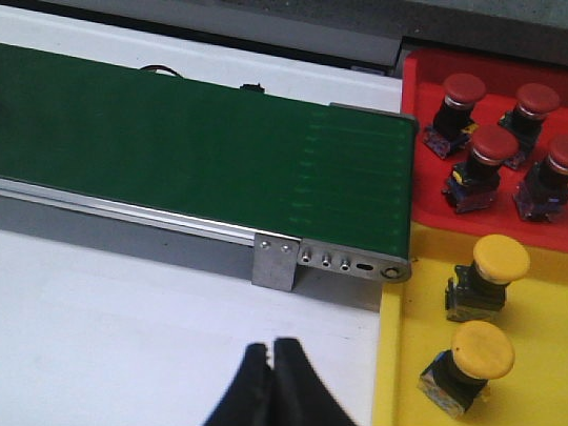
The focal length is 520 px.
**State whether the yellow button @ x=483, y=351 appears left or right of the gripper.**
right

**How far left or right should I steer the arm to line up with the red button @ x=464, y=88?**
right: 17.0 centimeters

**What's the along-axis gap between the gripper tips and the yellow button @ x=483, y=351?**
~17.8 centimeters

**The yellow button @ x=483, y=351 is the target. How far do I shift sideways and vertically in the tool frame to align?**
right: 12.7 centimeters / down: 10.5 centimeters

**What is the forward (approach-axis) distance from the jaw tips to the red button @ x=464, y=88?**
~38.9 centimeters

